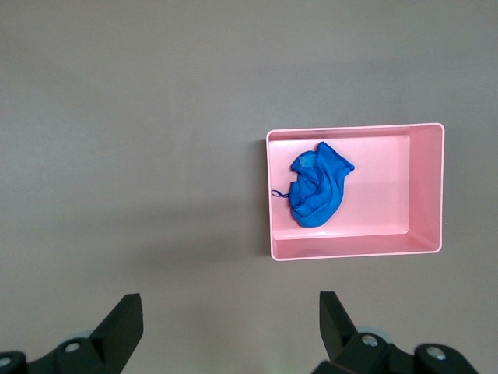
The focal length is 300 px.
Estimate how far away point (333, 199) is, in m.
0.622
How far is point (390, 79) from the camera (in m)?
0.622
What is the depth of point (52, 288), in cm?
67.5
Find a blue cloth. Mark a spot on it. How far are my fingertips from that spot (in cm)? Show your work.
Where the fingertips would meet: at (231, 298), depth: about 16.4 cm
Blue cloth: at (317, 194), depth: about 62.0 cm
Forward = object depth - fingertip depth = 62.0 - 16.4 = 45.6 cm
Right of the fingertips: about 14.9 cm
Down from the fingertips: about -4.7 cm
Total distance = sqrt(forward^2 + right^2 + down^2) = sqrt(45.6^2 + 14.9^2 + (-4.7)^2) = 48.2 cm
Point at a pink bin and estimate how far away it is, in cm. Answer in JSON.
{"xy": [350, 248], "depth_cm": 59.6}
